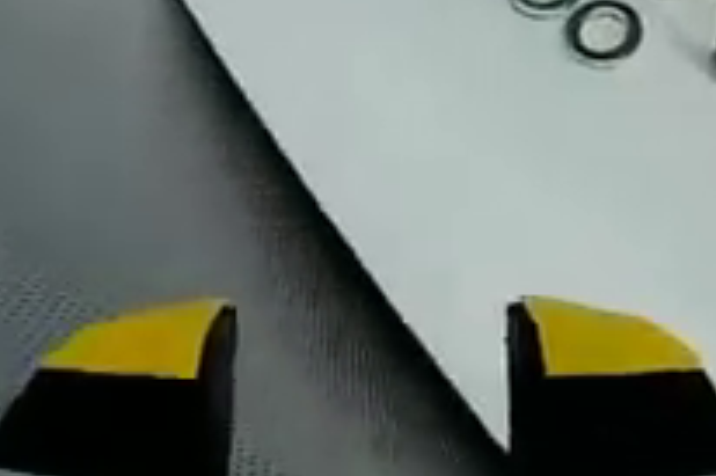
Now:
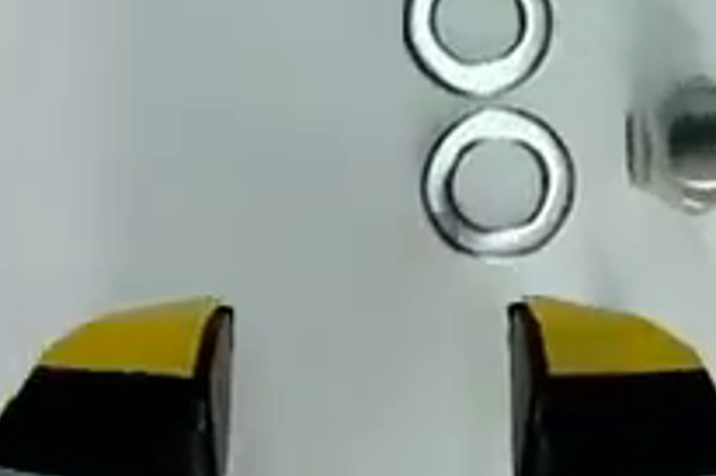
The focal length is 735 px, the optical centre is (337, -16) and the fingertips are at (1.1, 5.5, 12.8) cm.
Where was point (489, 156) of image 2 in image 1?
[590, 29]
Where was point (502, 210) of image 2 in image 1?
[611, 44]
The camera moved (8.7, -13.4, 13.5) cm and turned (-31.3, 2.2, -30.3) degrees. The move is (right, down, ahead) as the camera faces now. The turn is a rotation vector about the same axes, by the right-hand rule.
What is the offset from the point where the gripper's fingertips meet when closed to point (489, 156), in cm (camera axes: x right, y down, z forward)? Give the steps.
Same point in image 1: (590, 29)
Lens distortion: small
Without the rotation = (590, 29) rotated by (31.3, -2.2, 30.3) degrees = (625, -248)
Disparity in y = -248 − 156 = -404 px
Pixels from centre = -248 − (-16) = -232 px
Depth = (focal length × move down − pixels from centre × move ahead) ÷ disparity = (735 × (-13.4) − (-232) × 13.5) ÷ (-404) = (-9849 − (-3132)) ÷ (-404) = -6717 ÷ (-404) = 16.6 cm
Right of the camera = (x − centre x) × depth ÷ focal length = (489 − 337) × 16.6 ÷ 735 = 3.4 cm
Down from the camera = (y − centre y) × depth ÷ focal length = (156 − (-16)) × 16.6 ÷ 735 = 3.9 cm
From the fingertips = (right, down, depth) − fingertips = (3.4, 3.9, 16.6) − (1.1, 5.5, 12.8) = (2.3, -1.6, 3.8) cm
Would the fingertips close on that exact spot? no
